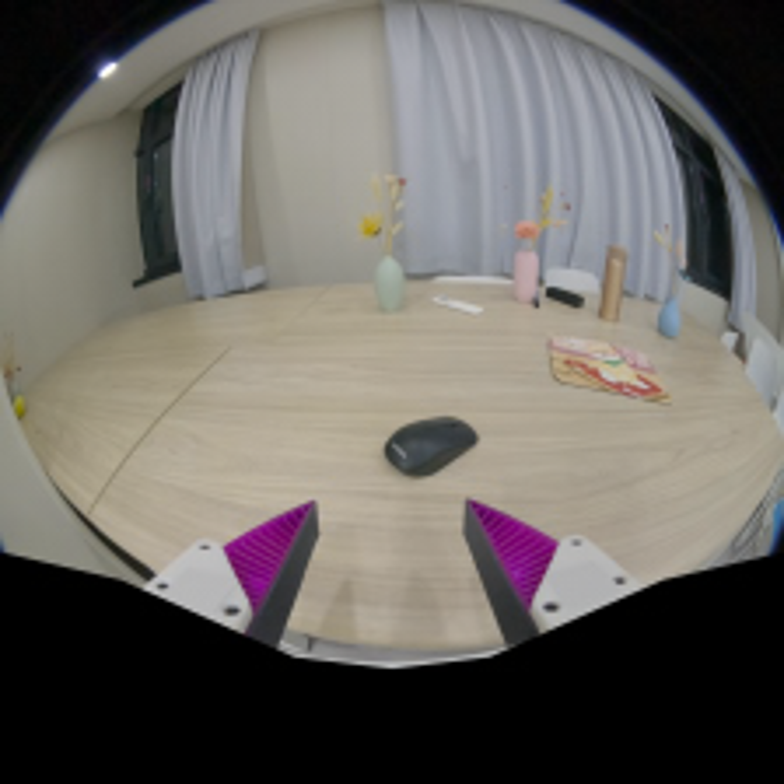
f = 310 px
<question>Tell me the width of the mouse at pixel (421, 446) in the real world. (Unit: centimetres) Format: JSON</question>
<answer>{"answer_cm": 4.8}</answer>
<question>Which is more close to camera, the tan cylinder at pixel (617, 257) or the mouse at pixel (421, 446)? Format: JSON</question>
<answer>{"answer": "mouse"}</answer>
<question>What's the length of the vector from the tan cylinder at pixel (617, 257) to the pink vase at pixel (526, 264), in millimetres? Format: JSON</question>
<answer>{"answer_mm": 269}</answer>
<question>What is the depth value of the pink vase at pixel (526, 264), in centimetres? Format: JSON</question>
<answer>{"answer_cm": 71.0}</answer>
